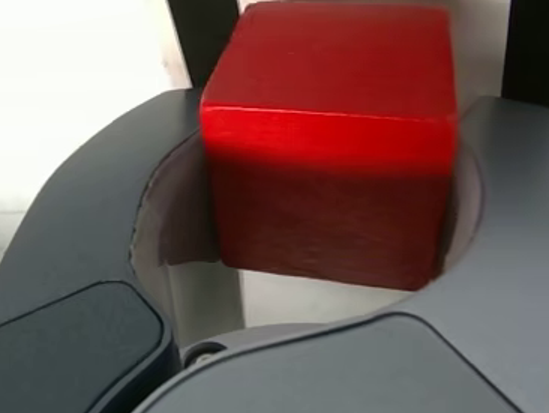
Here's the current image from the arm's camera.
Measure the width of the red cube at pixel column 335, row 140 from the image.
1.6 inches
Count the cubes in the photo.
There is one cube in the photo.
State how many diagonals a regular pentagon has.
A regular pentagon has five diagonals.
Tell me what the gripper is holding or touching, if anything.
The gripper appears to be holding a red cube.
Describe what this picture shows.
A close-up view from a gripper shows a glossy red block between dark grey gripper parts, with a bright, pale background behind it.
